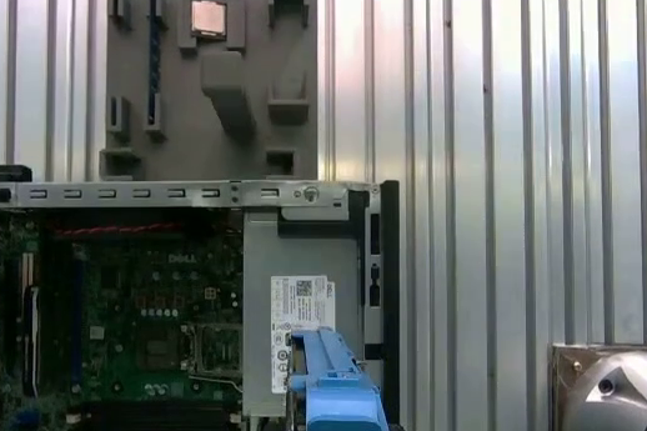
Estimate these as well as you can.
Question: Could you estimate how far the small square chip at (209, 16) is from the camera?
Answer: Approximately 47.9 cm.

Question: What does the small square chip at (209, 16) measure across?
Answer: Approximately 3.2 cm.

